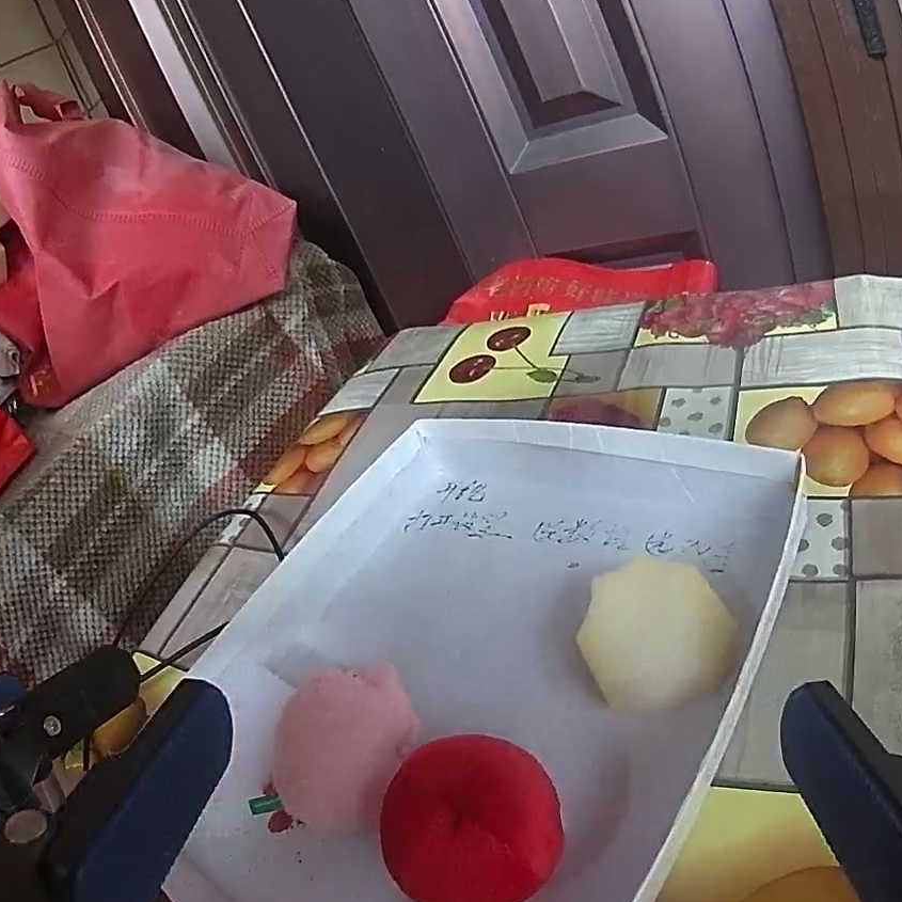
[request] Suppose something hits the pale yellow sponge block at (658, 636) on the side opposite the fluffy pink plush. Does the pale yellow sponge block at (658, 636) move left or right in the image?
[1] left [2] right
[reply] 1
[request] If the robot collected items in top-down order as shown in the photo, which of the pale yellow sponge block at (658, 636) or the red plush apple would be collected later?
[1] the pale yellow sponge block [2] the red plush apple
[reply] 2
[request] If this photo were printed on thin paper and viewed through the back against a light, would the red plush apple appear to the left or right of the pale yellow sponge block at (658, 636)?
[1] right [2] left
[reply] 1
[request] Which of the pale yellow sponge block at (658, 636) or the red plush apple has the larger y coordinate if y increases downward in the image?
[1] the red plush apple [2] the pale yellow sponge block
[reply] 1
